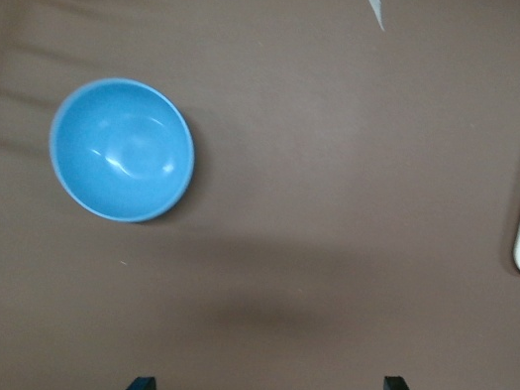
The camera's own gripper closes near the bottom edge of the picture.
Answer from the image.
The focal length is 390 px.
the blue bowl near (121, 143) vertical offset from gripper line, gripper frame:
Up: 143 millimeters.
the blue bowl left or right of hand:
Left.
